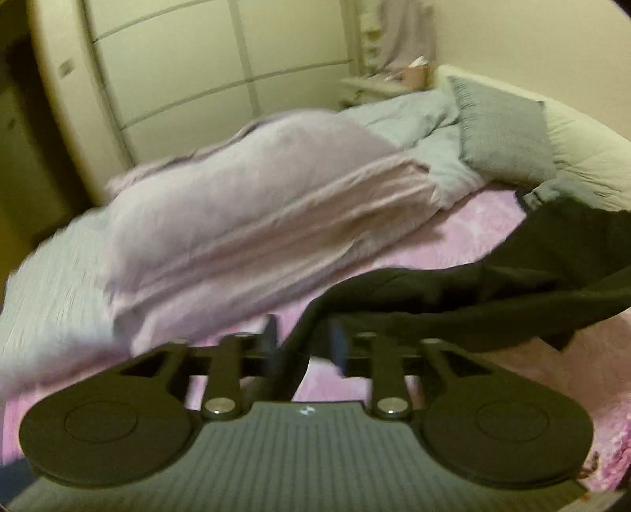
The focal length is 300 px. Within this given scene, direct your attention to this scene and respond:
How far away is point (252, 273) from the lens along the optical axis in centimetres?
54.0

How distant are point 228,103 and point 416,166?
159.1 centimetres

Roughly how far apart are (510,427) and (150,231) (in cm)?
52.2

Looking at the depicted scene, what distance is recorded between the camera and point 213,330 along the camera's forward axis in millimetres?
552

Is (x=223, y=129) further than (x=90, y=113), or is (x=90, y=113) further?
(x=223, y=129)

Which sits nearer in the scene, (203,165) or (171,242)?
(171,242)

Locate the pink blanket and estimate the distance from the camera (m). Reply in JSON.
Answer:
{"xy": [473, 236], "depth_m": 0.670}

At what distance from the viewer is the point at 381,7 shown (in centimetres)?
136.5

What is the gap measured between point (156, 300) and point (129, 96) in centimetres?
160.8

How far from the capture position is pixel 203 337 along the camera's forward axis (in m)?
0.549

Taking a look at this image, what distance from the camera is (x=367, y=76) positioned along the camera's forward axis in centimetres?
175.2

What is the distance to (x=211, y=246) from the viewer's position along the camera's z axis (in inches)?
18.88

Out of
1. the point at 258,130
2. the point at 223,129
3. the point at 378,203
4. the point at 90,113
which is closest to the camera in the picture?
the point at 378,203

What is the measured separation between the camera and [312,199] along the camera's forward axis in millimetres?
518

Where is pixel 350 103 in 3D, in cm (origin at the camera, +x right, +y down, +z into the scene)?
(27.8, -96.0, 175.6)

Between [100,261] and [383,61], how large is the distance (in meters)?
1.890

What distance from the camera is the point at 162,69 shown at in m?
1.386

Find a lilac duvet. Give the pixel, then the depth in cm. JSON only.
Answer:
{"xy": [237, 221], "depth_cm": 48.9}

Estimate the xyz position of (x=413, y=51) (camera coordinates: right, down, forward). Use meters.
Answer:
(0.624, -1.169, 1.352)
